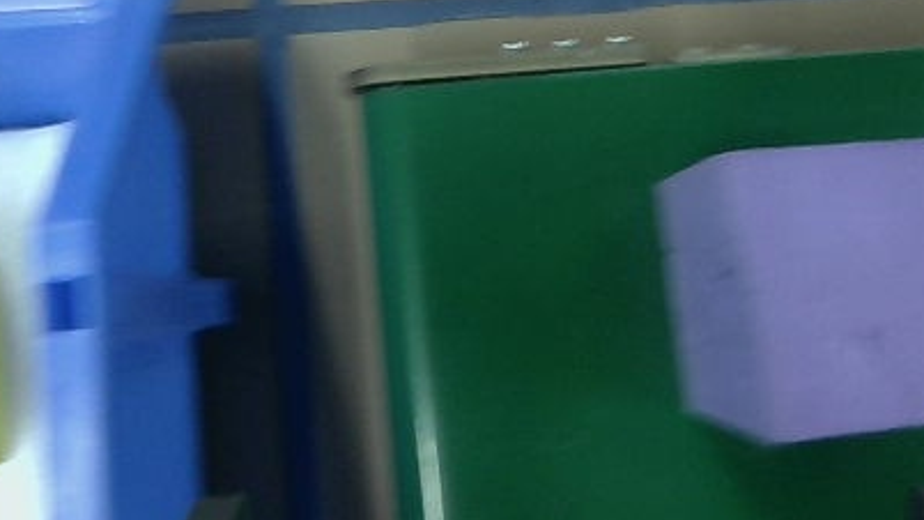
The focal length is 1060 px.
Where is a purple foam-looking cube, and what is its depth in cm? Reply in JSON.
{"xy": [844, 295], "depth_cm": 24.1}
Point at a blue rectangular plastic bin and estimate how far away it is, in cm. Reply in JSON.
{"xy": [24, 35], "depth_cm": 28.3}
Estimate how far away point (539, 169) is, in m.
0.278
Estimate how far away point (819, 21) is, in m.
0.353
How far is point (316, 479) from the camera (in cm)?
33.0
